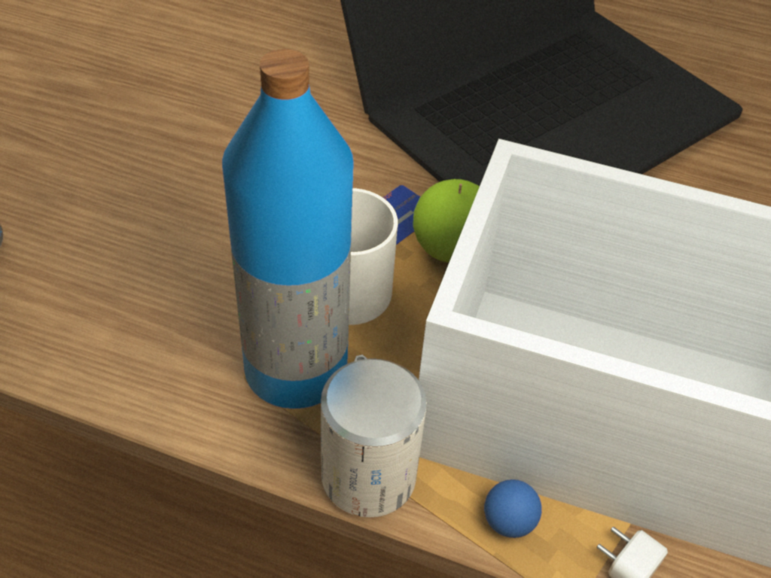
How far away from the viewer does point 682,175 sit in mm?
1006

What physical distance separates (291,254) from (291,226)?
0.090 feet

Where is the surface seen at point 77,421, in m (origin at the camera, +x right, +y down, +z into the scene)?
(-0.250, 0.107, 0.776)

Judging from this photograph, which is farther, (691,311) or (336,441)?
(691,311)

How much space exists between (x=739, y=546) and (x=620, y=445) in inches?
5.34

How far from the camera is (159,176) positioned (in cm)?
96.7

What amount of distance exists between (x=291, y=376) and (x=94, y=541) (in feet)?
2.636

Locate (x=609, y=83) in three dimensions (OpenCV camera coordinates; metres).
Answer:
(0.253, -0.233, 1.082)

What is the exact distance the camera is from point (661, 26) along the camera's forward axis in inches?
46.72

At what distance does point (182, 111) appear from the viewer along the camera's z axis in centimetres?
103.5

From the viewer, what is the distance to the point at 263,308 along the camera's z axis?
69.8 centimetres

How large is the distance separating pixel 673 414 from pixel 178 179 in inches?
21.92

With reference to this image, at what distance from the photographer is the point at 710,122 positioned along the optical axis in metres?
1.045

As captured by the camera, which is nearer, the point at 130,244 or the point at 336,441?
the point at 336,441

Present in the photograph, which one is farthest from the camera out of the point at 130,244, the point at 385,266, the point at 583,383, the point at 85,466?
the point at 85,466

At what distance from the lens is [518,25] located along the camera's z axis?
111.4 centimetres

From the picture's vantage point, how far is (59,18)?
1.137 meters
